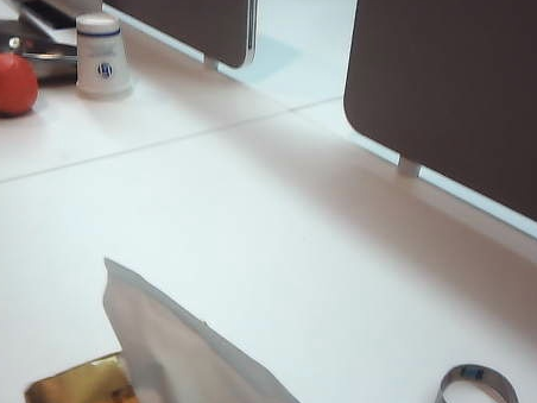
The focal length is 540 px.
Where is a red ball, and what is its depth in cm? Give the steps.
Pixel: (2, 79)
Endpoints: (4, 54), (4, 113)
Apparent size = 113 - 54 = 59 px
Physical size: about 6.9 cm
Depth = focal length * physical size / apparent size = 540 * 6.9 / 59 = 63.2 cm
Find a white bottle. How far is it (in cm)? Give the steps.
Pixel: (102, 64)
Endpoints: (102, 13), (104, 95)
Apparent size = sqrt((104 - 102)^2 + (95 - 13)^2) = 82 px
Physical size: about 10.3 cm
Depth = focal length * physical size / apparent size = 540 * 10.3 / 82 = 67.8 cm
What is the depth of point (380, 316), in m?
0.40
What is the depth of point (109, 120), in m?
0.68
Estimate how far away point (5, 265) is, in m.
0.43
